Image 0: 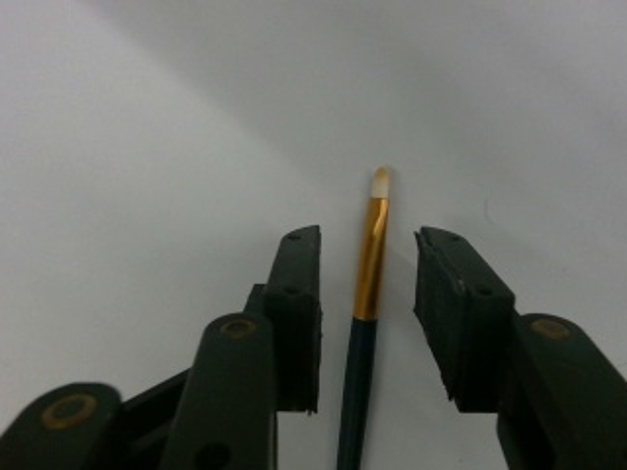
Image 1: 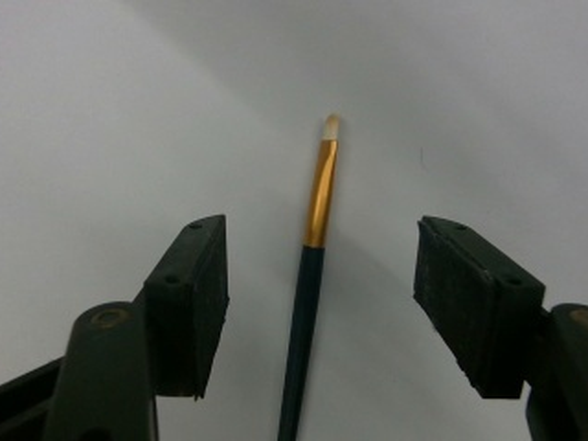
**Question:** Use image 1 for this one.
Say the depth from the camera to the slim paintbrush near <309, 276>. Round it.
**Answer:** approximately 13 centimetres

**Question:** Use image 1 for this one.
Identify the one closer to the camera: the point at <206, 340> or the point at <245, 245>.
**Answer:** the point at <206, 340>

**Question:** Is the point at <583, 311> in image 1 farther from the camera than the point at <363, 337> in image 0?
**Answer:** no

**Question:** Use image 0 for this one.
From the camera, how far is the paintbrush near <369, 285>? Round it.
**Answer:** approximately 12 centimetres

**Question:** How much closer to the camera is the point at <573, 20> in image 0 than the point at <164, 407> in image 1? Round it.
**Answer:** 2 centimetres

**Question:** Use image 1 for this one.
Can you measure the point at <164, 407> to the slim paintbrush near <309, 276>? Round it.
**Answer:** approximately 7 centimetres

